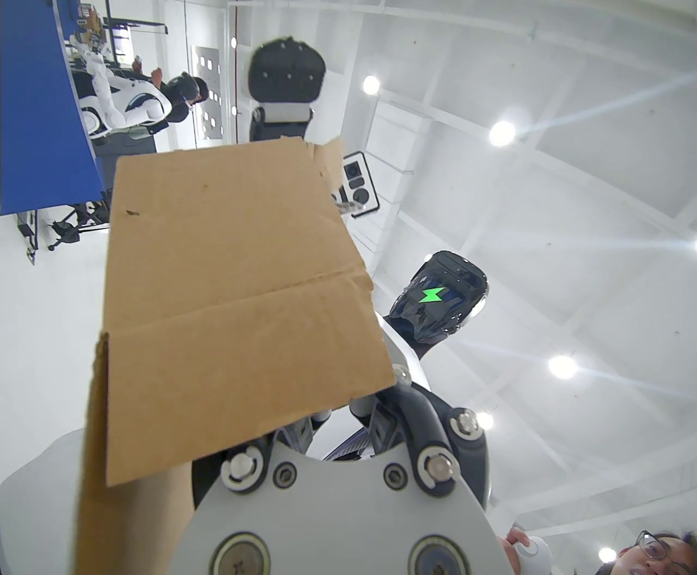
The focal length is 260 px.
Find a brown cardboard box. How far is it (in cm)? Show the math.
Location: (240, 324)
Endpoints: (97, 348), (392, 374)
Size in pixels = √((392 - 97)² + (374 - 348)²) = 296 px
Actual size ≈ 7.7 cm
Distance = focal length · actual size / size in pixels = 260 · 7.7 / 296 = 6.8 cm
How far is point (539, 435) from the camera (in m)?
4.319
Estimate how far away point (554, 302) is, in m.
4.029
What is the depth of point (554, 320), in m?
4.069
